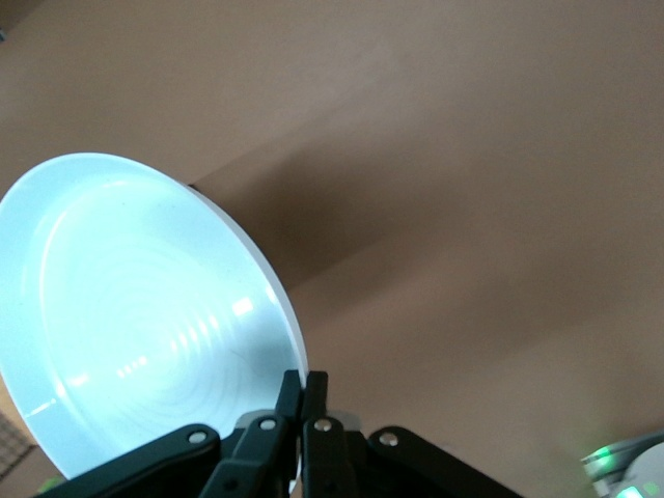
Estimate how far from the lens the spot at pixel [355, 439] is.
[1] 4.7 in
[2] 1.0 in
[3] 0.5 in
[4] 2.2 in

1

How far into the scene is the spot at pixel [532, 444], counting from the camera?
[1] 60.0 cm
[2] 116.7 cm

1

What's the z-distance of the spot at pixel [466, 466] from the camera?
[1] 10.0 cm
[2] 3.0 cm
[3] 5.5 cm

1

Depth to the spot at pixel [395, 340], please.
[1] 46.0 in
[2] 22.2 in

2

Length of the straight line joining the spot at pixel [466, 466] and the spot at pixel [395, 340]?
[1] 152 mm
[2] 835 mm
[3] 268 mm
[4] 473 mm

4

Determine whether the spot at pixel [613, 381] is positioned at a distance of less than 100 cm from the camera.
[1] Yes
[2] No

1

